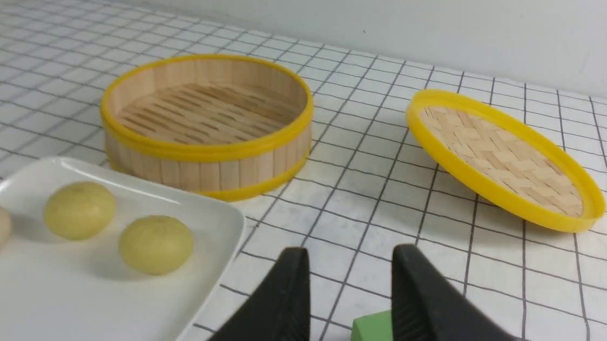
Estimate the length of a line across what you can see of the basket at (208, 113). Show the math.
Physical size ≈ 20.4 cm
Opposite edges: (102, 122), (310, 131)
Apparent size = √((310 - 102)² + (131 - 122)²) = 208 px
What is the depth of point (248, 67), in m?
0.623
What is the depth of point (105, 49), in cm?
77.4
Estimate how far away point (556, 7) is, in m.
0.705
